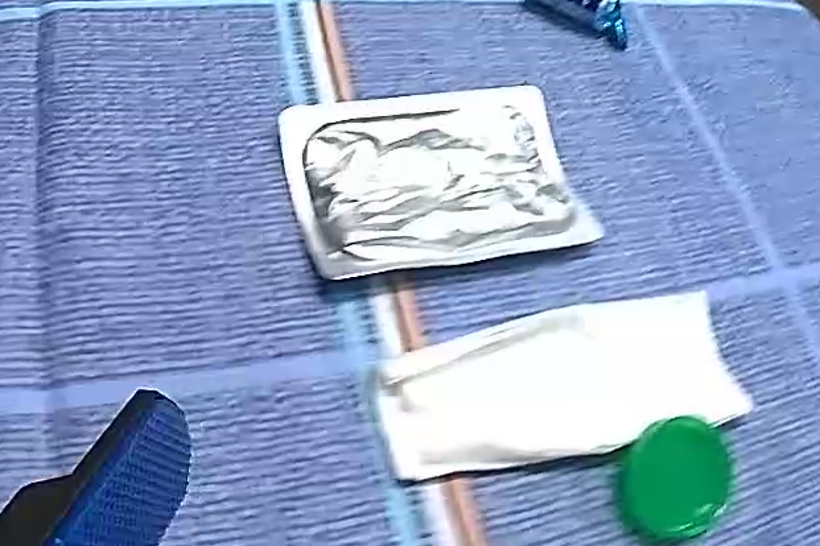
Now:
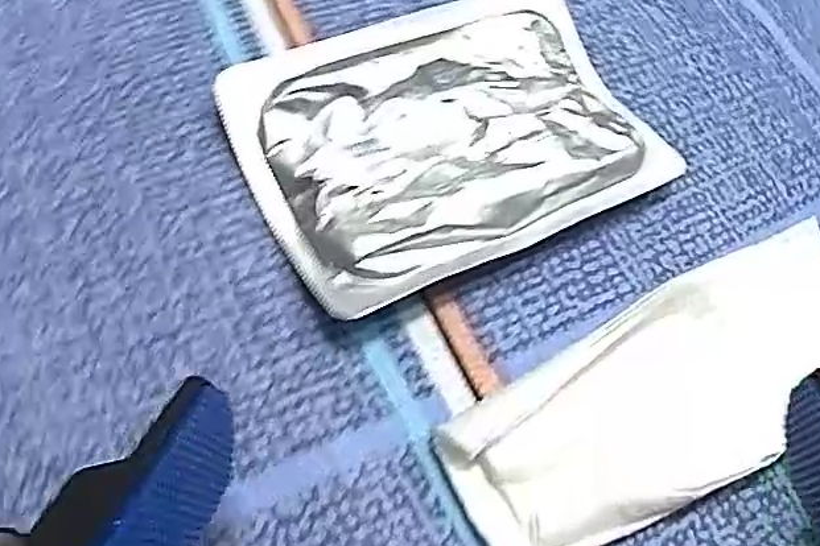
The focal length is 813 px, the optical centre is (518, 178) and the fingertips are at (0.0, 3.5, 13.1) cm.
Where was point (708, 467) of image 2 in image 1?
[561, 441]
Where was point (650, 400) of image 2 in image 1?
[527, 382]
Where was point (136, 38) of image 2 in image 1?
[232, 76]
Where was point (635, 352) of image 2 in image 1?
[523, 350]
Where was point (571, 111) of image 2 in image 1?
[523, 181]
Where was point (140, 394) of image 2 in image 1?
[185, 299]
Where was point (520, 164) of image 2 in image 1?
[475, 207]
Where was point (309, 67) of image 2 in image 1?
[344, 118]
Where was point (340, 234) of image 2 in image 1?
[340, 227]
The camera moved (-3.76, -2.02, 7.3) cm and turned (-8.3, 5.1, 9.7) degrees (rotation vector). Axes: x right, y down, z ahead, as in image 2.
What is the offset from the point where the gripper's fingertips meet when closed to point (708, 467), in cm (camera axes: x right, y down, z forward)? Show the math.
In image 1: (561, 441)
Lens distortion: large, but it mostly cancels out here
Without the rotation = (561, 441) rotated by (8.3, -5.1, -9.7) degrees = (521, 311)
Parallax in x = 521 − 708 = -187 px
Pixels from centre = 521 − 518 = 3 px
Depth = (focal length × move right − pixels from centre × move ahead) ÷ parallax = (813 × (-3.76) − 3 × 7.3) ÷ (-187) = (-3056.88 − 21.9) ÷ (-187) = -3078.78 ÷ (-187) = 16.5 cm
Right of the camera ≈ 4.1 cm
Down from the camera ≈ 6.3 cm
From the fingertips = (right, down, depth) − fingertips = (4.1, 6.3, 16.5) − (0.0, 3.5, 13.1) = (4.1, 2.8, 3.4) cm
Between the fingers? no
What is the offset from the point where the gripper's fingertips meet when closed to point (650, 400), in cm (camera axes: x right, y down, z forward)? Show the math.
In image 1: (527, 382)
Lens distortion: small
Without the rotation = (527, 382) rotated by (8.3, -5.1, -9.7) degrees = (479, 263)
Parallax in x = 479 − 650 = -171 px
Pixels from centre = 479 − 518 = -39 px
Depth = (focal length × move right − pixels from centre × move ahead) ÷ parallax = (813 × (-3.76) − (-39) × 7.3) ÷ (-171) = (-3056.88 − (-284.7)) ÷ (-171) = -2772.18 ÷ (-171) = 16.2 cm
Right of the camera ≈ 2.7 cm
Down from the camera ≈ 4.6 cm
From the fingertips = (right, down, depth) − fingertips = (2.7, 4.6, 16.2) − (0.0, 3.5, 13.1) = (2.7, 1.1, 3.1) cm
Between the fingers? no
